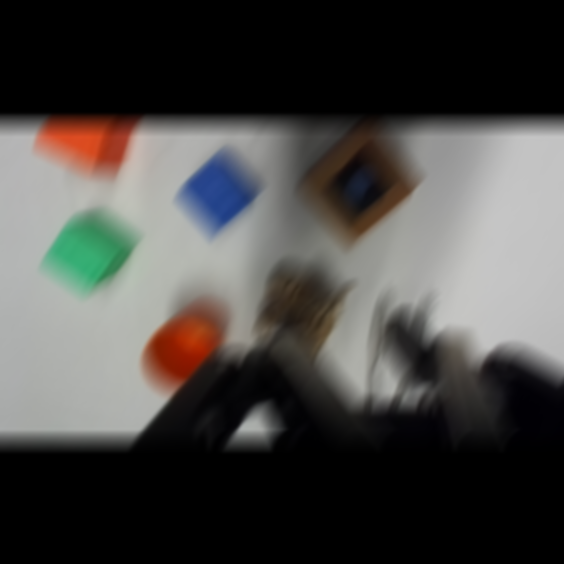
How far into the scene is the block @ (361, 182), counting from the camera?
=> Around 31.3 cm.
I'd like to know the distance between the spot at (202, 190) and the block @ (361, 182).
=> About 16.1 cm.
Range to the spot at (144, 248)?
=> It's 37.2 cm away.
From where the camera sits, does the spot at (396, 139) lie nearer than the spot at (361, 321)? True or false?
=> True
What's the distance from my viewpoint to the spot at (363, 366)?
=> It's roughly 42.1 cm from the lens.
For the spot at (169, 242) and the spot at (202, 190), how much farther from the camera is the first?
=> About 6.6 cm further away.
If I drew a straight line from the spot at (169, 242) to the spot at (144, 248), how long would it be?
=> approx 3.2 cm
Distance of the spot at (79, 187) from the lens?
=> The depth is 35.0 cm.
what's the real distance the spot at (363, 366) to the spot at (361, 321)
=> Estimated: 6.9 cm.
